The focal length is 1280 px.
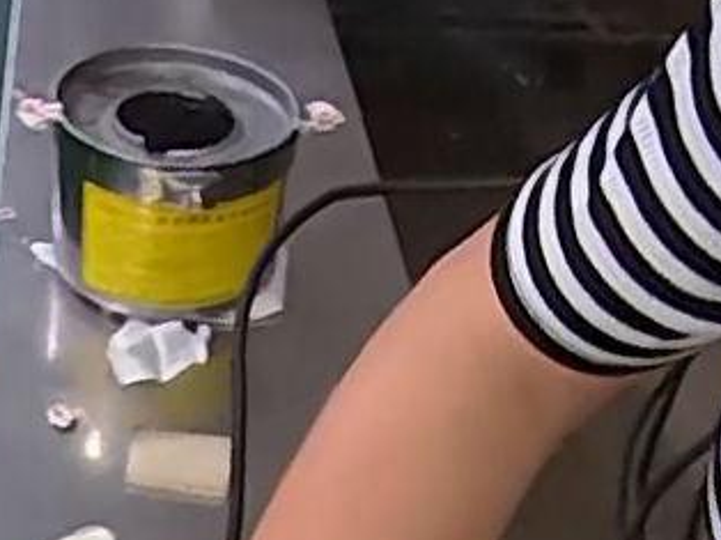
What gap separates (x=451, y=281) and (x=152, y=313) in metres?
0.384

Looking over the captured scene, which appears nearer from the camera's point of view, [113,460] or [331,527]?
[331,527]

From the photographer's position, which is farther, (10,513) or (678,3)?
(678,3)

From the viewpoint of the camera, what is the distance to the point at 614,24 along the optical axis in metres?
1.989

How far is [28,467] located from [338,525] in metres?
0.328

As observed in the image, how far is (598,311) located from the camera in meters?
0.340

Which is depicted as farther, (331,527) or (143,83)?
(143,83)

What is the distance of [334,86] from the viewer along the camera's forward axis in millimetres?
1882

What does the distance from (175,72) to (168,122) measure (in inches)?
1.73

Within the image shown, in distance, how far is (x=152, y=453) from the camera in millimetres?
659

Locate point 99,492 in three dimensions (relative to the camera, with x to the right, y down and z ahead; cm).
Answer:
(-13.1, 11.2, 63.2)

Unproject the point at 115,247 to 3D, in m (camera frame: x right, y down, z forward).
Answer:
(-0.136, -0.013, 0.706)

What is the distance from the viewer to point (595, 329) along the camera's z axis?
344mm

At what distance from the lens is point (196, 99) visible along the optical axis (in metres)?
0.775

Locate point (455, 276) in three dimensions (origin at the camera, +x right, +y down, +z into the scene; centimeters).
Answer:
(2.9, 0.2, 38.8)

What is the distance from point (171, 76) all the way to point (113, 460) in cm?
25.0

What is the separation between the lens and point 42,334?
28.64 inches

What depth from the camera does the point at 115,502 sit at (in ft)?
2.065

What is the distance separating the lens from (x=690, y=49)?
1.042ft

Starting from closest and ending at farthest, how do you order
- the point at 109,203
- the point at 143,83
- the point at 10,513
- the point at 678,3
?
the point at 10,513 → the point at 109,203 → the point at 143,83 → the point at 678,3

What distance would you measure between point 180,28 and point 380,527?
4.119 ft

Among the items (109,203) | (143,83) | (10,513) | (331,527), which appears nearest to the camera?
(331,527)

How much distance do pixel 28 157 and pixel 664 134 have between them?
60.9 cm
